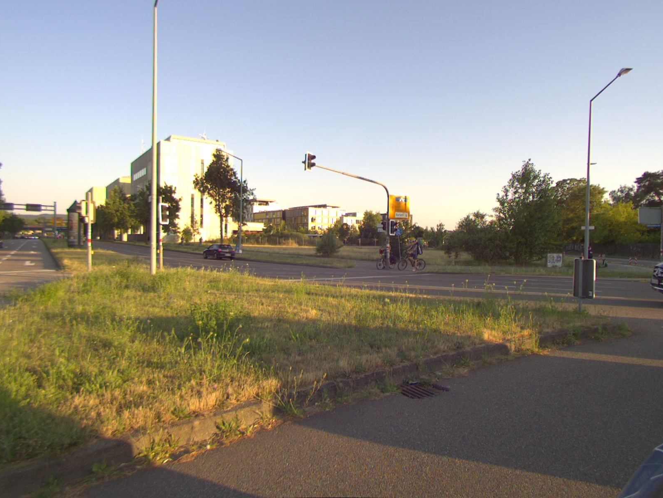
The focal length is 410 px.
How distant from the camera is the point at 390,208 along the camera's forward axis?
26027mm

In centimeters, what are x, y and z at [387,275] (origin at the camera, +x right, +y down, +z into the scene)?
(285, 126, 2066)

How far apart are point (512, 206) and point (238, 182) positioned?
28.3 meters

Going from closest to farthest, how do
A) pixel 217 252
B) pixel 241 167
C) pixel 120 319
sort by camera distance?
pixel 120 319 < pixel 217 252 < pixel 241 167

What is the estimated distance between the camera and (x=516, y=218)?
106 feet

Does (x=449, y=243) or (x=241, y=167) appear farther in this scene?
(x=241, y=167)

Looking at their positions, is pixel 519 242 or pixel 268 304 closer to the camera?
pixel 268 304

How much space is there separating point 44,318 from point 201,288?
3.40 m

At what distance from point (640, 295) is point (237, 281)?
12.4 metres

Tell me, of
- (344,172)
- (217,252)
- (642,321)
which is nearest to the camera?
(642,321)

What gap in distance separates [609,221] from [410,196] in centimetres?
5606

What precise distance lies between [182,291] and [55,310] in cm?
307

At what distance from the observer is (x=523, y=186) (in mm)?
30903

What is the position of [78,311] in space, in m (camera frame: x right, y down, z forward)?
(-4.40, 1.05, 7.24)

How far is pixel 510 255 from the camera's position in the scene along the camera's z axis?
31644 mm

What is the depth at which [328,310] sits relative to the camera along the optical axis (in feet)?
26.0

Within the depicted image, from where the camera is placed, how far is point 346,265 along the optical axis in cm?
2822

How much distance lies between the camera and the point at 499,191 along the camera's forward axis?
31822 millimetres

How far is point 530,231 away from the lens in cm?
3005

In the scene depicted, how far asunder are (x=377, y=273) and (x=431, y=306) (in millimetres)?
13281

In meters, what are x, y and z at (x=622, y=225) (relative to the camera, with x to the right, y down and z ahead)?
(46.40, -3.55, 64.86)

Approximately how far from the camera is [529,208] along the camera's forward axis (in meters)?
29.5

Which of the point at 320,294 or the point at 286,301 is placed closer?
the point at 286,301
